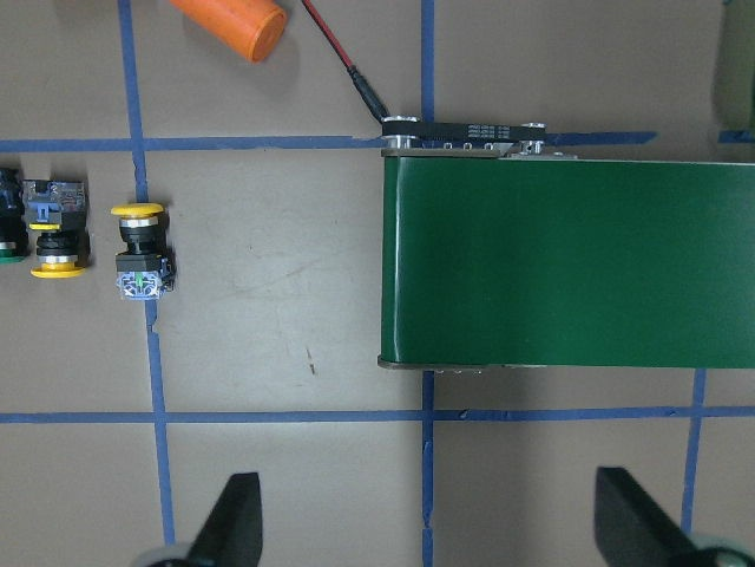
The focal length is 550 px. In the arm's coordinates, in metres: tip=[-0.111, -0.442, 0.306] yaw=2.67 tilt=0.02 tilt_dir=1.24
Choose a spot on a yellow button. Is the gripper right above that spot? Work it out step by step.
Yellow button: pixel (142, 251)
Where the gripper would land: (399, 319)
Error right in the picture ≈ -0.204 m
Error up in the picture ≈ 0.052 m
Picture right, in the arm's axes = (cos(yaw), sin(yaw)) = (cos(2.67), sin(2.67)) = (-0.891, 0.454)
Picture up, in the arm's axes = (-sin(yaw), cos(yaw)) = (-0.454, -0.891)
Move = error right × picture right + error up × picture up = -0.204 × (-0.891, 0.454) + 0.052 × (-0.454, -0.891) = (0.158, -0.139) m
Goal = tip + move = (-0.111, -0.442) + (0.158, -0.139) = (0.047, -0.581) m
Length of the move = √(0.158² + (-0.139)²) = 0.210 m
Lined up (within 0.02 m)? 0.210 ≥ 0.02, so no
